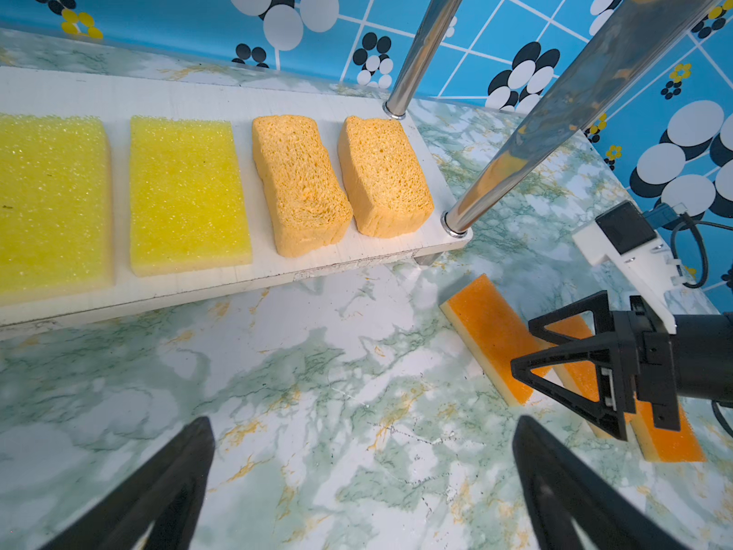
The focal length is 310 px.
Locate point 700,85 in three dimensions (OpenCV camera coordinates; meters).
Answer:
(0.647, -0.343, 0.580)

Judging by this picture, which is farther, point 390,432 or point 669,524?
point 669,524

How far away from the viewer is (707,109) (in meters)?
0.576

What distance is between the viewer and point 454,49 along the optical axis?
0.520m

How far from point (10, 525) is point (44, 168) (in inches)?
7.40

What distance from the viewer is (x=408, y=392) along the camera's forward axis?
11.51 inches

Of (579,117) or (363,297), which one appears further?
(363,297)

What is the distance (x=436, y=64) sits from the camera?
0.534m

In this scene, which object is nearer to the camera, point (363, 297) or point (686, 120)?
point (363, 297)

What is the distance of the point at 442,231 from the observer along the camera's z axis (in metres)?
0.307

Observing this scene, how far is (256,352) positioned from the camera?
261 millimetres

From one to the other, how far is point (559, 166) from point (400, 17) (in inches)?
15.59

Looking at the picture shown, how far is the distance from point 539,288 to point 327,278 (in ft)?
0.953

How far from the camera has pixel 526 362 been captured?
26.2 centimetres

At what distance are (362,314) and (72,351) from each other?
0.224m

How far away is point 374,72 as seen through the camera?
51.3cm

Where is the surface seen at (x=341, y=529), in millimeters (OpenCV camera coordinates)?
(-18, 169, 232)

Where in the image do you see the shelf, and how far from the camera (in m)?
(307, 272), 0.239 m
